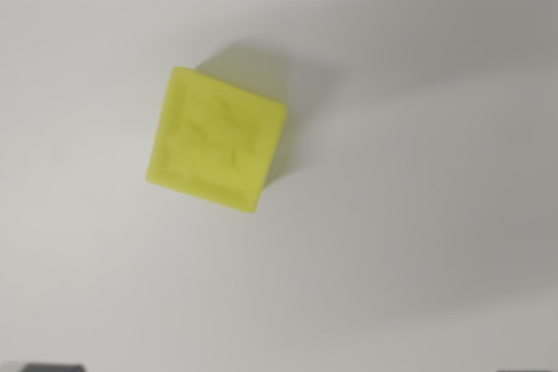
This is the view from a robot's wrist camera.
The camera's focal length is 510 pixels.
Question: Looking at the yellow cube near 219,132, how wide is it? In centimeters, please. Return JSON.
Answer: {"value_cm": 5.3}

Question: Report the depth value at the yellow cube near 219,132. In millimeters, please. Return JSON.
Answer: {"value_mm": 237}

